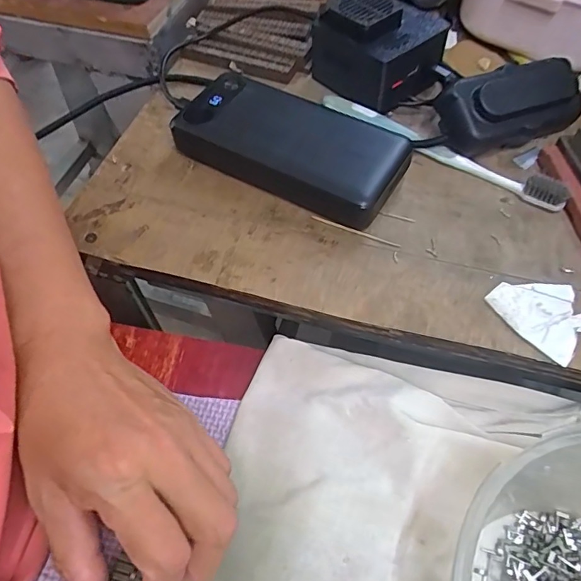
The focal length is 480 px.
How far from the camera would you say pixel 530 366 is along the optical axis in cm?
26.2

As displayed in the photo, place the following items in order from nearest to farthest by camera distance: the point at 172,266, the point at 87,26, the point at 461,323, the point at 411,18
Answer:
the point at 461,323 → the point at 172,266 → the point at 411,18 → the point at 87,26

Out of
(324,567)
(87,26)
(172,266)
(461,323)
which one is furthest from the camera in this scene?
(87,26)

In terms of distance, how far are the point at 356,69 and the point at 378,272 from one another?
0.522 feet

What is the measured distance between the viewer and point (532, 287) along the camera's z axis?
270 mm

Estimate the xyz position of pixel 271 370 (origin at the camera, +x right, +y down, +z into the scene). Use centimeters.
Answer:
(-1.1, 4.8, 28.7)

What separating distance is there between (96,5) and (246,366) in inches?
18.54

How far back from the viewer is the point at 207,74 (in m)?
0.406

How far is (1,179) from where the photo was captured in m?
0.250

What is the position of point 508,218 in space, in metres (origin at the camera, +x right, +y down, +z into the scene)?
(0.141, -0.047, 0.307)

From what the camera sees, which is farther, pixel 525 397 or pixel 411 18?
pixel 411 18

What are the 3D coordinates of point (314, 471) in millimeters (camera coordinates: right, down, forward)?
(13, 95, 251)

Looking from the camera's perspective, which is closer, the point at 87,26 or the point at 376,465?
the point at 376,465

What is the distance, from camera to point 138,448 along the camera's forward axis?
19.6 cm

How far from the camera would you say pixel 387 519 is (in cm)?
23.4

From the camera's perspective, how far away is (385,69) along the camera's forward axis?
328 millimetres

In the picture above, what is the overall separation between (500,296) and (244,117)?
20.2 centimetres

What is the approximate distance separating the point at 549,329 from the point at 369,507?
5.35 inches

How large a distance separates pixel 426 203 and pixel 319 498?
0.195 m

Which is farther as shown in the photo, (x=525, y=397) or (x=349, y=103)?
(x=349, y=103)

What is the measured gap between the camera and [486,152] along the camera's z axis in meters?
0.337

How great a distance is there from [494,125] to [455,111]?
27mm

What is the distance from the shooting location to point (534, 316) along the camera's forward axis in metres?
0.263
